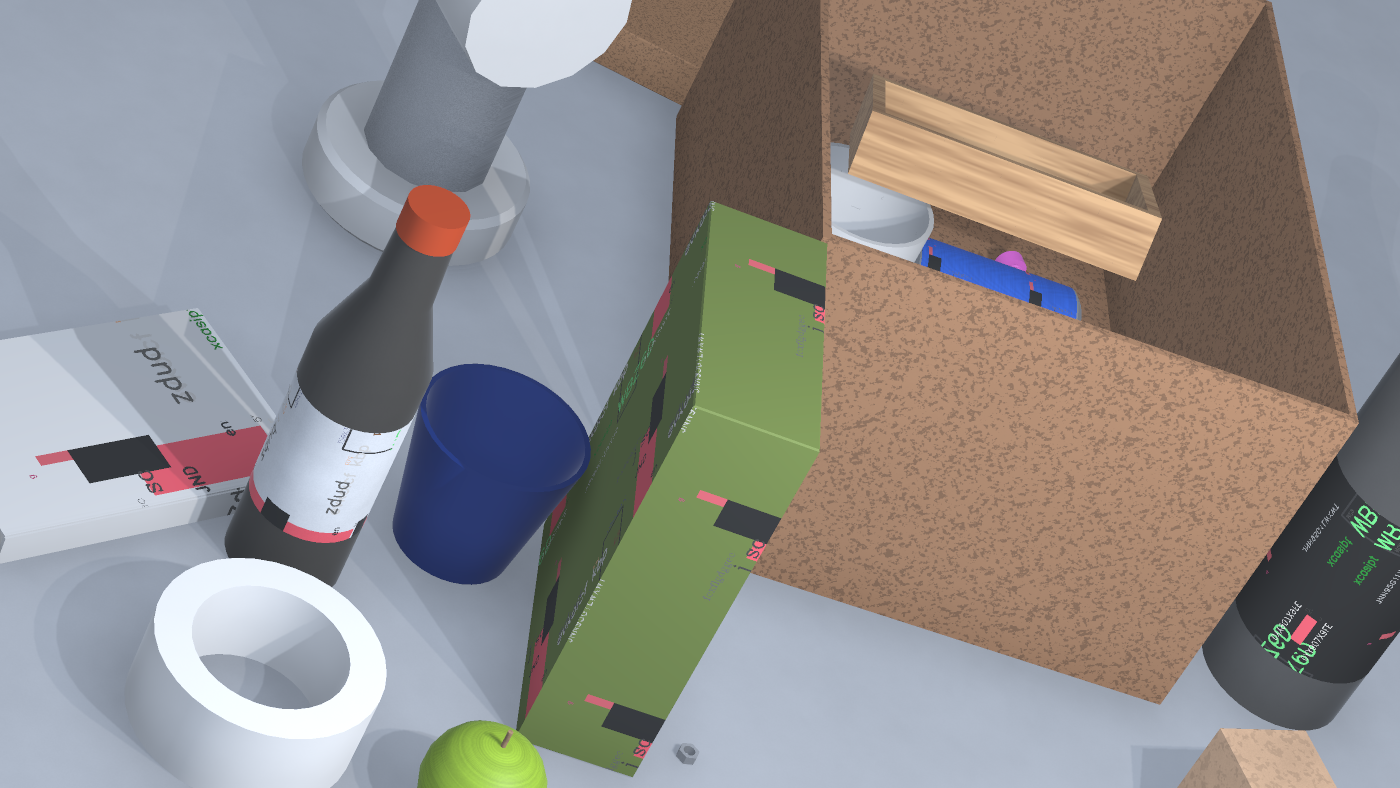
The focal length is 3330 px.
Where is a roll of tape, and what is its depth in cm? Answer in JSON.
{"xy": [275, 636], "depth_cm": 157.8}
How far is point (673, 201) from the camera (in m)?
2.005
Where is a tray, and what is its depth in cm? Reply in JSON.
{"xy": [1003, 180], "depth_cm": 184.7}
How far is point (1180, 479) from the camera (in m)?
1.733
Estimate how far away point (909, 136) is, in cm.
184.3
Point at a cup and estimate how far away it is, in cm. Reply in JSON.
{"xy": [497, 443], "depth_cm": 171.0}
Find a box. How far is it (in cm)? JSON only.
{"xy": [677, 489], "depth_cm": 151.4}
